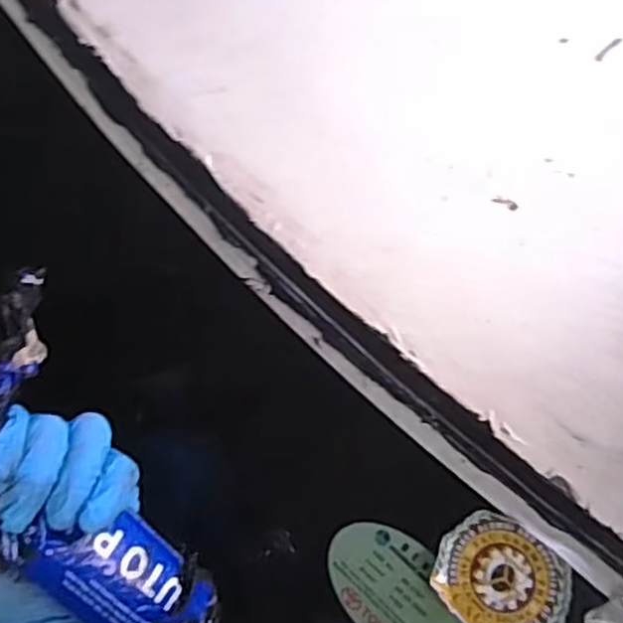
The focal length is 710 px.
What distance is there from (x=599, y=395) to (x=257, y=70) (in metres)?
0.31

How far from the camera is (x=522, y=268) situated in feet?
1.41

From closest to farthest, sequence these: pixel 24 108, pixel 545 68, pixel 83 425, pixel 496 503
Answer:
pixel 83 425 < pixel 496 503 < pixel 545 68 < pixel 24 108

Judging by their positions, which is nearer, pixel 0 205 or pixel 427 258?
pixel 427 258

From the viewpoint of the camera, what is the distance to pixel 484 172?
0.45 m

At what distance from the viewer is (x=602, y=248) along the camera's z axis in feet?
1.42

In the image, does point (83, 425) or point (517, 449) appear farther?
point (517, 449)

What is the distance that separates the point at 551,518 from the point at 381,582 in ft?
0.33

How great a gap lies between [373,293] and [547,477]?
5.60 inches

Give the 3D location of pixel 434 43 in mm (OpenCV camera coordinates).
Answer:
(89, -193, 491)

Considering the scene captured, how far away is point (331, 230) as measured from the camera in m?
0.45

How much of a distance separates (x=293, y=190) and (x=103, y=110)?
0.16 m

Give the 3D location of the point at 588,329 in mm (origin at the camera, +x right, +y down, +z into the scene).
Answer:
(164, 10, 418)

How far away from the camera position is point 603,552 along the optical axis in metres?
0.39

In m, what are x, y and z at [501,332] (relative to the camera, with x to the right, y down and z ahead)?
(0.113, 0.012, 0.422)

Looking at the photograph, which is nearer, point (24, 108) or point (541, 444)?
point (541, 444)

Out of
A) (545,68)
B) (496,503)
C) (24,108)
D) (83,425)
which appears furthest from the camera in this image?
(24,108)

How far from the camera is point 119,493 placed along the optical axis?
0.35 m

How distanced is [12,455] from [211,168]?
223mm

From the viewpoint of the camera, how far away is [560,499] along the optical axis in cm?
39.4

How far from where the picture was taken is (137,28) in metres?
0.53

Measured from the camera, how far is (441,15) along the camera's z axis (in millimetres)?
500

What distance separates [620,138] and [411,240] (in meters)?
0.16
